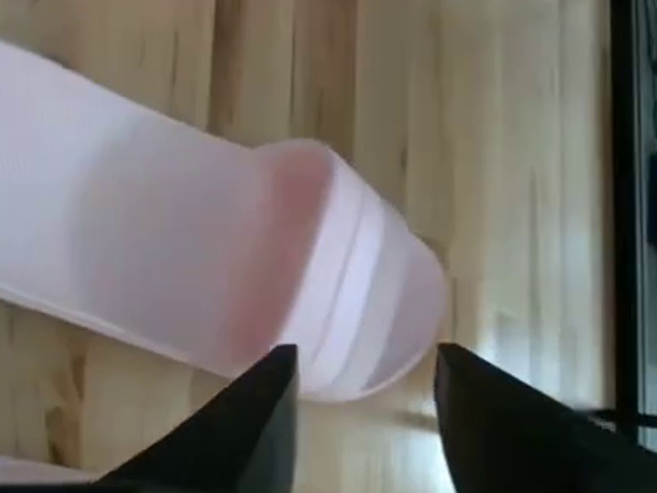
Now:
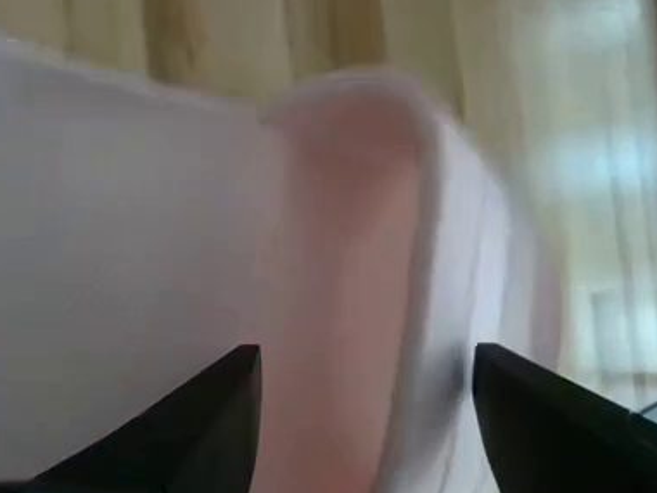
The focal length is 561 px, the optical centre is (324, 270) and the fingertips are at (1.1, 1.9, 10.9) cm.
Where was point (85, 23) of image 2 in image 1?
[179, 95]
